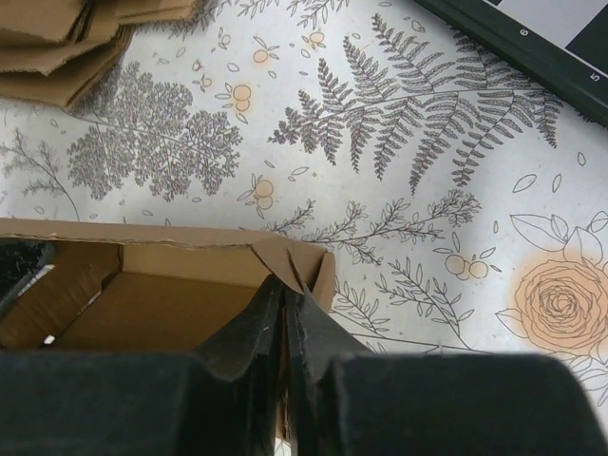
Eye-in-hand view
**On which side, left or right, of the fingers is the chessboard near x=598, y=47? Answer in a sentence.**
Horizontally, the chessboard near x=598, y=47 is offset from the gripper to the right.

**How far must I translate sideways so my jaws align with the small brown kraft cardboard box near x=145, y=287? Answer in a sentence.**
Measured left/right from the fingertips, the small brown kraft cardboard box near x=145, y=287 sits 74 millimeters left.

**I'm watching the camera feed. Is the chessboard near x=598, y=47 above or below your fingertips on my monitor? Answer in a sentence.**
The chessboard near x=598, y=47 appears above the fingertips in the picture.

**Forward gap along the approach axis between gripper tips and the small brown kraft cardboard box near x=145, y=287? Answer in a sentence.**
Ignoring sideways offset, the small brown kraft cardboard box near x=145, y=287 is ahead of the fingertips along the tool axis by 37 millimeters.

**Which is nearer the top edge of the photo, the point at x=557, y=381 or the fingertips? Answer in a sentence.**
The fingertips are nearer the top of the photo than the point at x=557, y=381.

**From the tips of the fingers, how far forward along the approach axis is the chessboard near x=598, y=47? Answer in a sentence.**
Ignoring sideways offset, the chessboard near x=598, y=47 is ahead of the fingertips along the tool axis by 89 millimeters.

